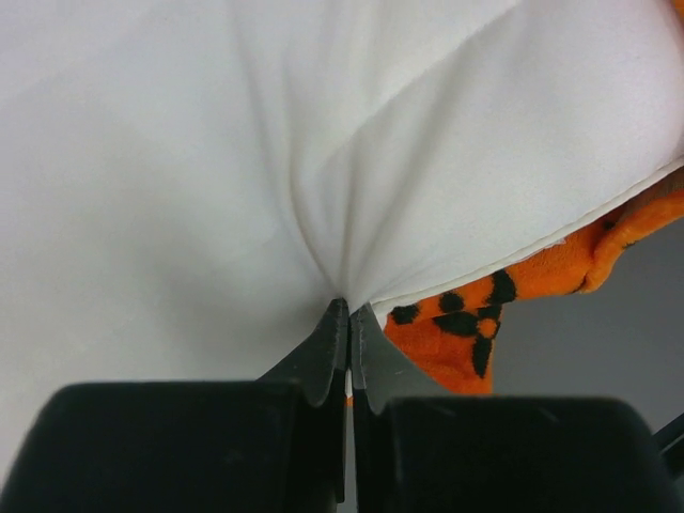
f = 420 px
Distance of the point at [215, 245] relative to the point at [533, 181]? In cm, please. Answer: 12.3 cm
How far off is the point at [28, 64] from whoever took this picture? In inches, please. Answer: 5.7 in
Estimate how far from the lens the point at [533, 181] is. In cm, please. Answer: 15.1 cm
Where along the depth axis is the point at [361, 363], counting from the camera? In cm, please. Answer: 8.8 cm
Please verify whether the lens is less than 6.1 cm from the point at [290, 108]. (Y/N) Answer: N
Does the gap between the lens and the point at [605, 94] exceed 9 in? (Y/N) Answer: N
